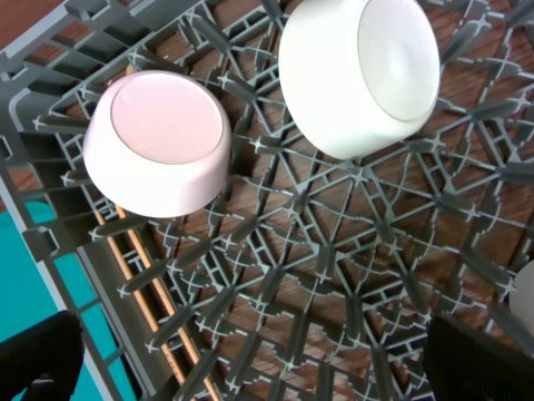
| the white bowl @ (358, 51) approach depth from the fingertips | 150 mm |
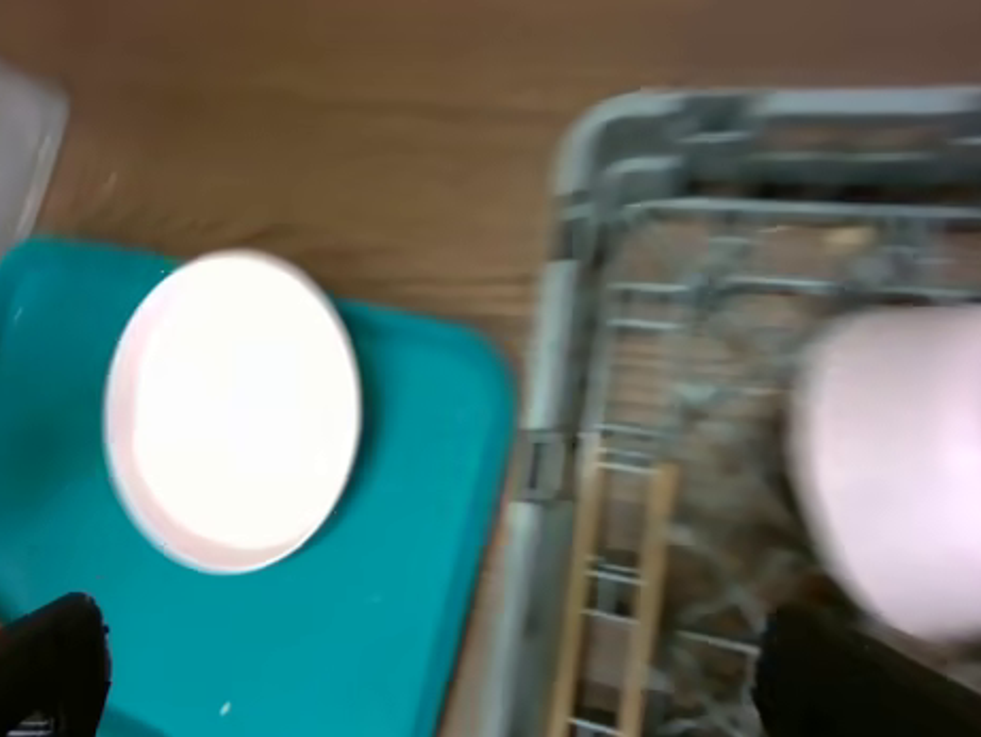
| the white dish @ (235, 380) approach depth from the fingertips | 317 mm |
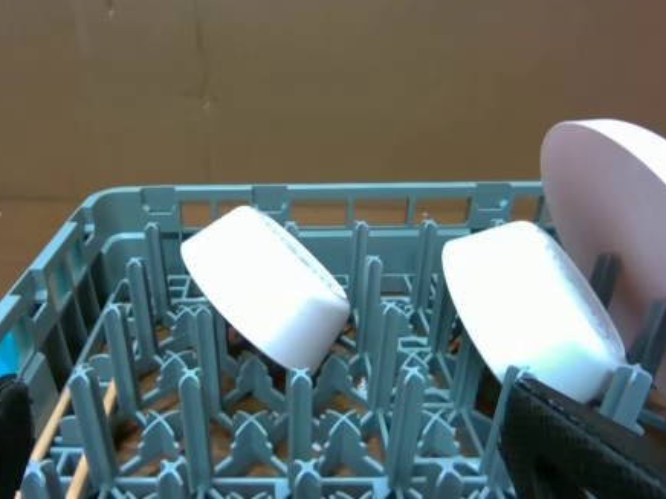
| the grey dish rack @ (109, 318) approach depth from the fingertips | 158 mm |
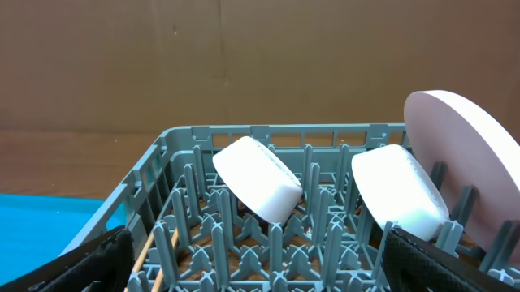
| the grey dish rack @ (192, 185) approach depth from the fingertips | 211 mm |
